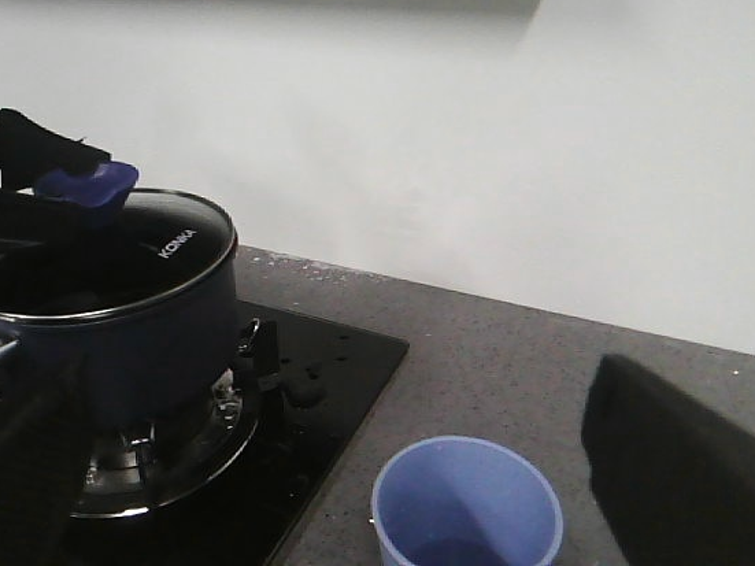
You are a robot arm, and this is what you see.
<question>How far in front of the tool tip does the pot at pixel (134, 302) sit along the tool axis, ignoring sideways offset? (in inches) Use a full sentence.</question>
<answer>The gripper's remaining advance to be level with the pot is 9.4in.</answer>
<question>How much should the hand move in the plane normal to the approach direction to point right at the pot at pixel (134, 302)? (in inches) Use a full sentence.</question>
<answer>In the gripper's own frame, pointing the fingers straight at the pot at pixel (134, 302) calls for a shift of 4.7in left and 4.1in down.</answer>
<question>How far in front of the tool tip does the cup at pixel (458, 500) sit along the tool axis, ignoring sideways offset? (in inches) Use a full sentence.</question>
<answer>The gripper's remaining advance to be level with the cup at pixel (458, 500) is 7.0in.</answer>
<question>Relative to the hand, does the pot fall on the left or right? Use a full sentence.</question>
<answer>Relative to the end effector, the pot falls on the left.</answer>
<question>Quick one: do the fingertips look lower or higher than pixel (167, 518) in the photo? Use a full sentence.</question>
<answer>In the photo, the fingertips appear higher than pixel (167, 518).</answer>
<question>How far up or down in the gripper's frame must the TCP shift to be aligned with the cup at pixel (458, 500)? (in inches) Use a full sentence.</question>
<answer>The up/down move of the end effector in its own frame that lines it up with the cup at pixel (458, 500) is 7.3in down.</answer>
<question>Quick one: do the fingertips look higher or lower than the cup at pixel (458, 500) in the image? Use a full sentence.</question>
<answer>In the image, the fingertips appear higher than the cup at pixel (458, 500).</answer>
